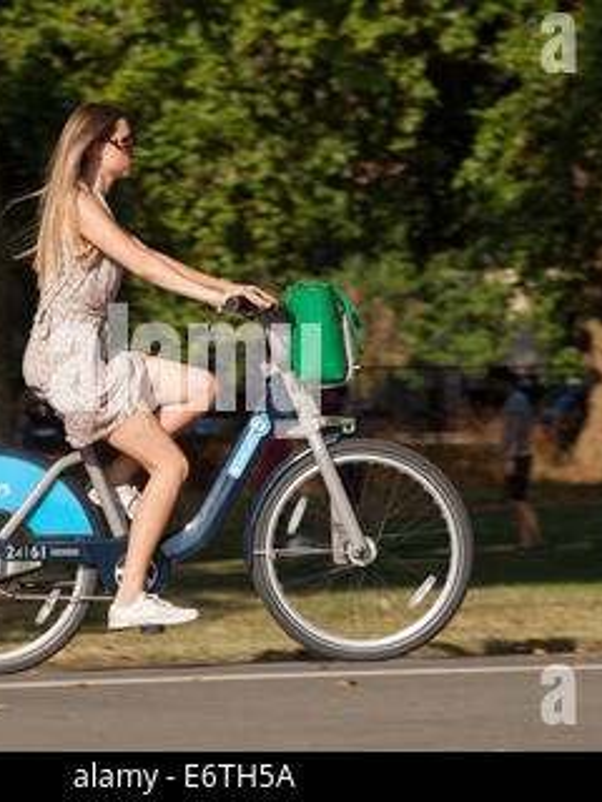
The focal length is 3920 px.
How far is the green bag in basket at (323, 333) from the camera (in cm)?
1397.0
